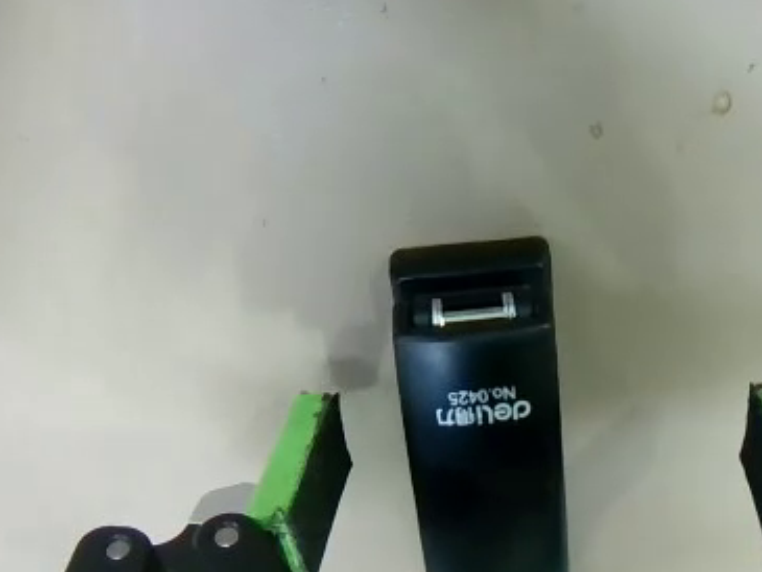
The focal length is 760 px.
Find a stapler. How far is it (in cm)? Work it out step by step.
Pixel: (479, 454)
Edges: (407, 453), (559, 441)
Apparent size = sqrt((559 - 407)^2 + (453 - 441)^2) = 152 px
Actual size: about 2.4 cm
Depth = focal length * actual size / apparent size = 760 * 2.4 / 152 = 12.0 cm
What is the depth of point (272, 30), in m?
0.126
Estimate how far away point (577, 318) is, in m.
0.144
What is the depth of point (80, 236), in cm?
14.3
